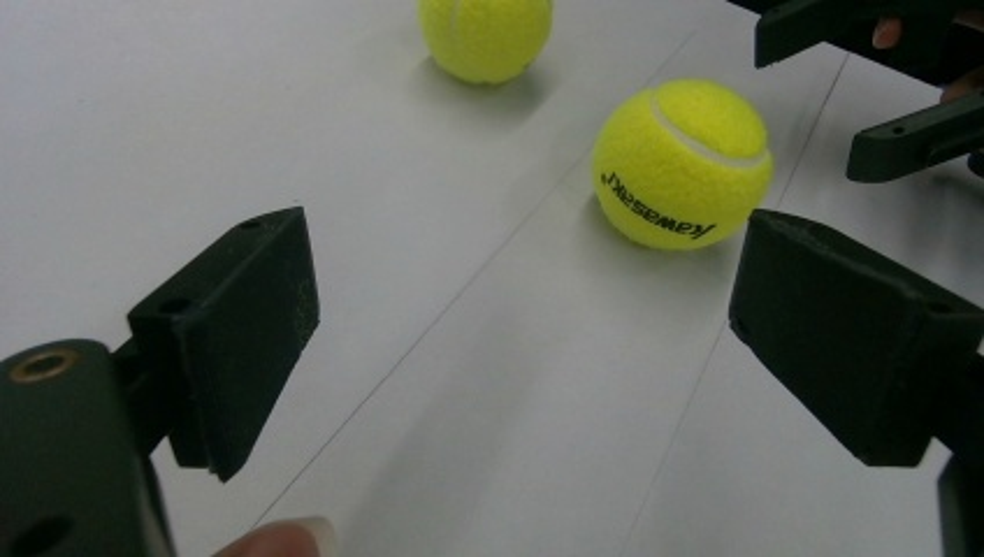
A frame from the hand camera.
Operator: How far should the jaws open to grab the tennis ball @ column 681, row 145 in centimeters?
Robot: about 6.1 centimetres
